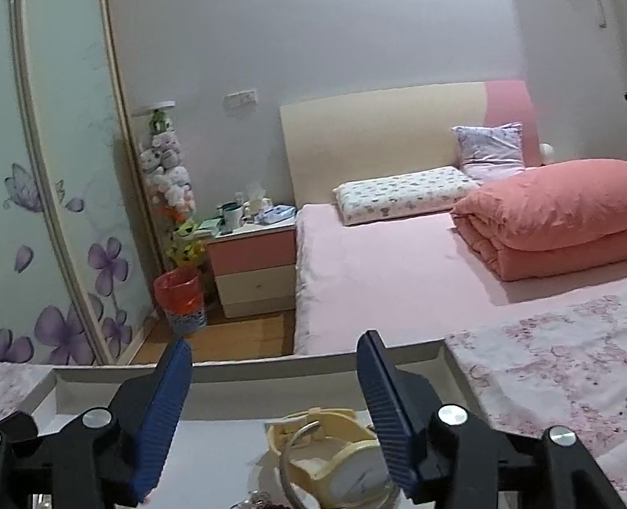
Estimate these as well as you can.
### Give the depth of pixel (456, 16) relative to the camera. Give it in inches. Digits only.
73.1

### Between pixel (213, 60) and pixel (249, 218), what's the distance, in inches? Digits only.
36.2

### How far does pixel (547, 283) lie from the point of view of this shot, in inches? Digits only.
38.0

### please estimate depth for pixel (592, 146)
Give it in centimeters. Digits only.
206.9

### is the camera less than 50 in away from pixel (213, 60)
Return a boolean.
false

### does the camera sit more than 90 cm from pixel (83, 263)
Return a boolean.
true

